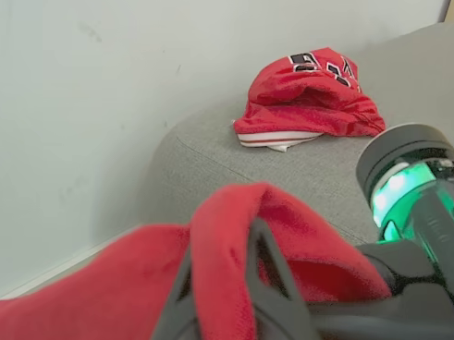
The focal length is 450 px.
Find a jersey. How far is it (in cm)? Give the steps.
Location: (308, 97)
Edge pixels: (298, 54), (311, 140)
Span in pixels = √((311 - 298)² + (140 - 54)²) = 87 px
Real span ≈ 11.3 cm
Depth = focal length × real span / span in pixels = 450 × 11.3 / 87 = 58.4 cm
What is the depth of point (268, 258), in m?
0.090
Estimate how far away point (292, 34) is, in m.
0.977
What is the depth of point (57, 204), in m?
0.697
